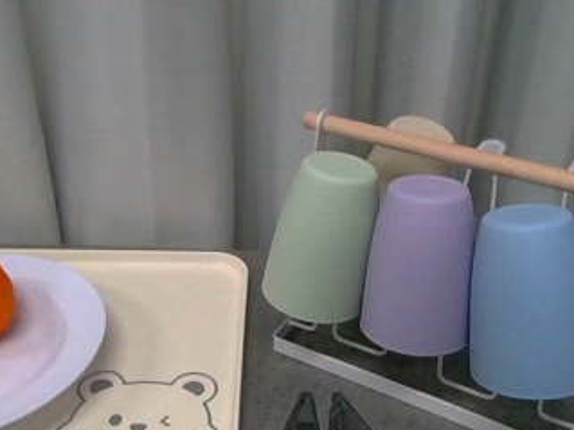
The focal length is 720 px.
Pixel 162,209 sits 69.6 centimeters from the camera.
The z-distance from the camera to pixel 33,13 is 62.4 centimeters.
The real-world distance between pixel 162,209 and pixel 236,425 is approximately 26.8 centimeters.
Comparing pixel 42,117 and pixel 71,357, the more distant object is pixel 42,117.
Between pixel 20,62 and pixel 236,425, the nearer to the camera turns out to be pixel 236,425.
